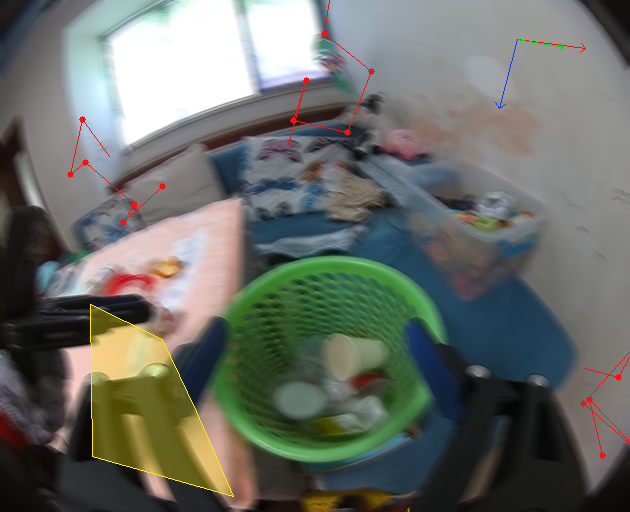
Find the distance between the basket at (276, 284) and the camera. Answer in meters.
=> 0.35 m
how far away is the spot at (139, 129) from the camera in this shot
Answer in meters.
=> 1.59 m
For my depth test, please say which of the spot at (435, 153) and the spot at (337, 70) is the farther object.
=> the spot at (337, 70)
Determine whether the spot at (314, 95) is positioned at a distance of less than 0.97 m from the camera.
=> nope
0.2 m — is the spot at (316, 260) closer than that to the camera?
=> nope
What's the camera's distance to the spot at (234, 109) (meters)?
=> 1.66 m
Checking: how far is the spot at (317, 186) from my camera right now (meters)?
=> 1.15 m
